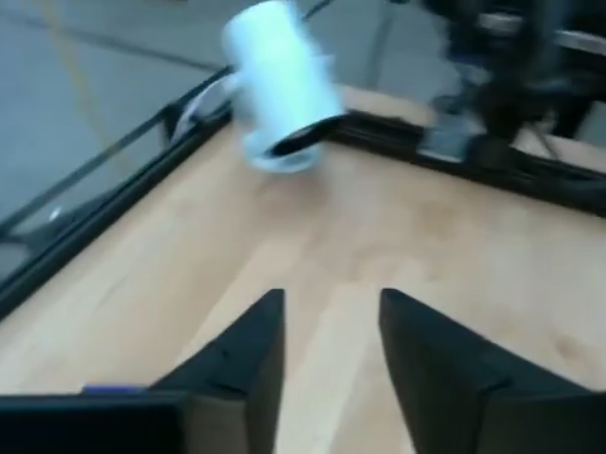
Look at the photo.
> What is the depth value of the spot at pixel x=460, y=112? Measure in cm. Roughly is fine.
58 cm
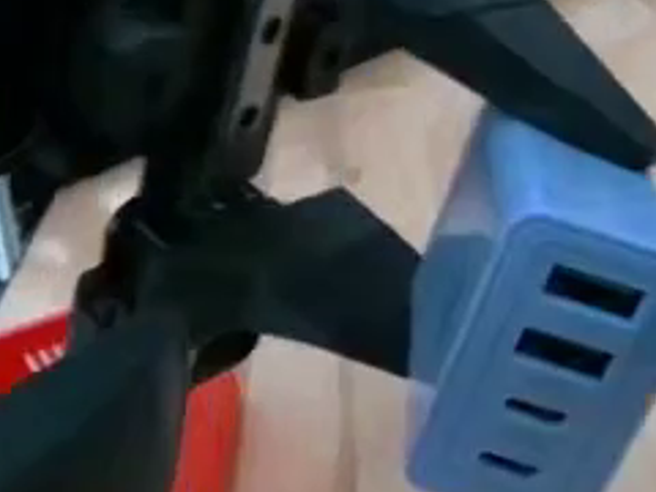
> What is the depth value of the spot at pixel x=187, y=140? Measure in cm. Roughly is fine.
18 cm
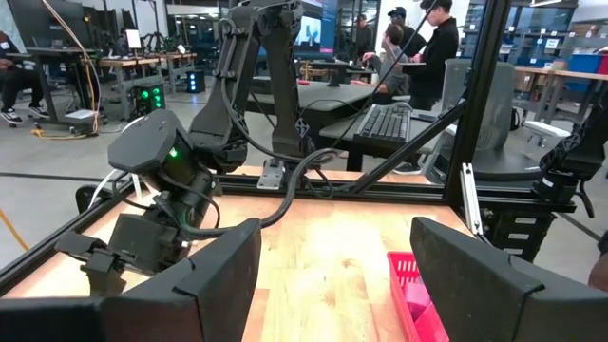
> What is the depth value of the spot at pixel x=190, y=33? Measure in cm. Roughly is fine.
491 cm
